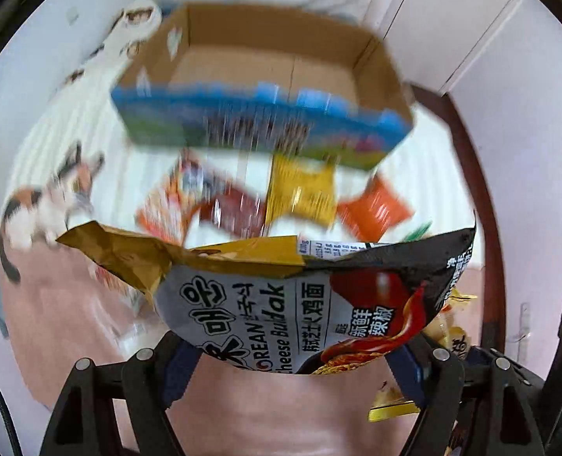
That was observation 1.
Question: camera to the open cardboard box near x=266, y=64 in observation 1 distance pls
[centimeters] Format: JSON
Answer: {"result_cm": 34.3}

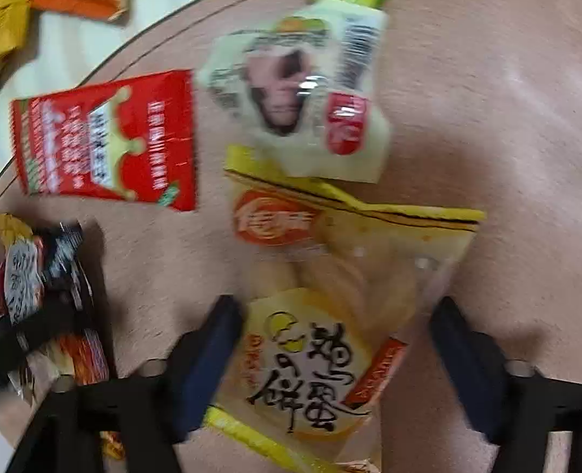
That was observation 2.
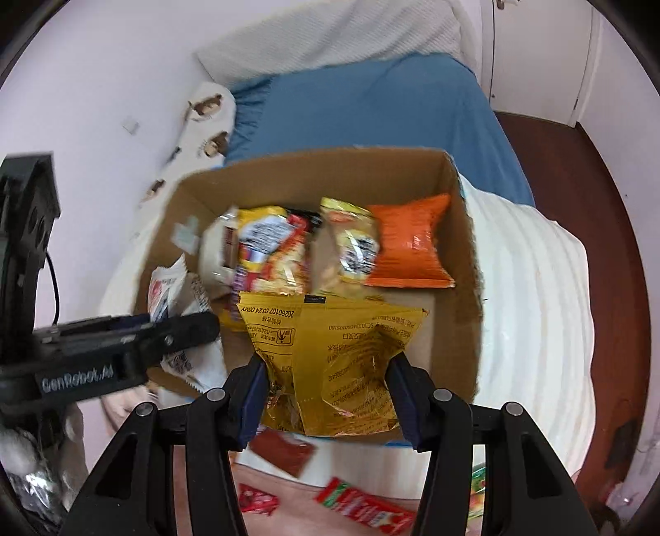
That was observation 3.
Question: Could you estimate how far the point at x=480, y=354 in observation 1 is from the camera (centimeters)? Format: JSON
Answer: {"result_cm": 12.8}

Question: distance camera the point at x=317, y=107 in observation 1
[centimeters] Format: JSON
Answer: {"result_cm": 21.1}

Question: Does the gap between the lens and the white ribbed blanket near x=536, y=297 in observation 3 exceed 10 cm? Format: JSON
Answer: {"result": true}

